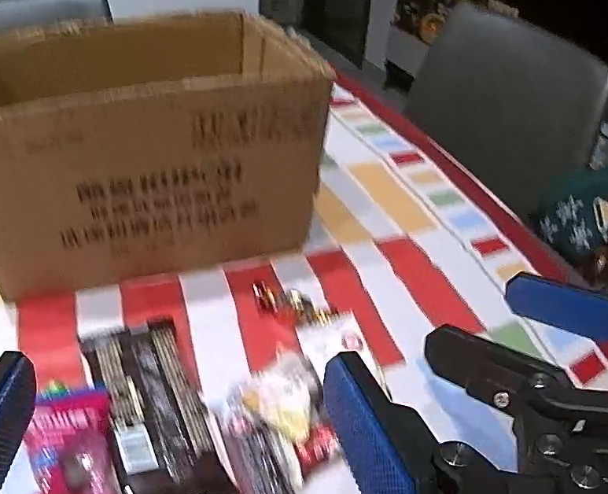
From where the picture was taken, the surface at (x=379, y=316) is about 35.1 centimeters away.
The distance from the surface at (x=391, y=470) to the open cardboard box at pixel (x=137, y=146) is 23.2 centimeters.
The surface at (x=458, y=58) is at a depth of 84.5 centimeters.
In this image, the surface at (x=568, y=34) is behind the open cardboard box at pixel (x=137, y=146) by roughly 215.4 centimeters.
From the viewpoint of this photo, the surface at (x=391, y=470) is 8.1 centimeters away.
